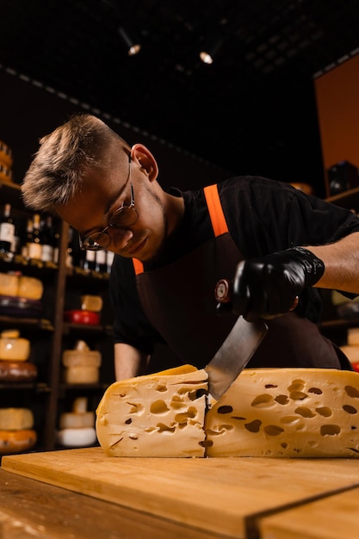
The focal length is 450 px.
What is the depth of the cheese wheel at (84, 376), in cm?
337.9
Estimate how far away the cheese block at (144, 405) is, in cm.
117.5
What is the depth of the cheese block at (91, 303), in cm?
357.9
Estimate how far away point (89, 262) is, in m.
3.637
